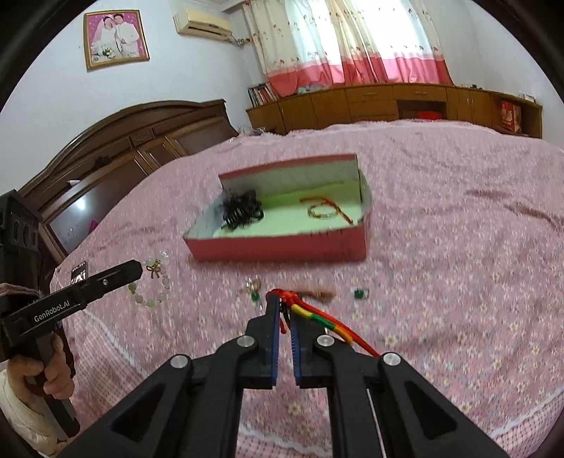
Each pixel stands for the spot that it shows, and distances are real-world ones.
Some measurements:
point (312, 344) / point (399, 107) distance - 257.0 cm.
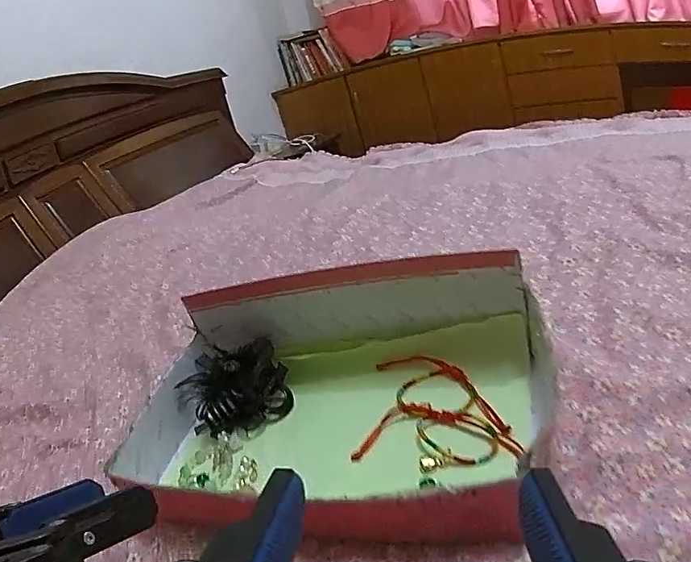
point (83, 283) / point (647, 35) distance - 233.5 cm.
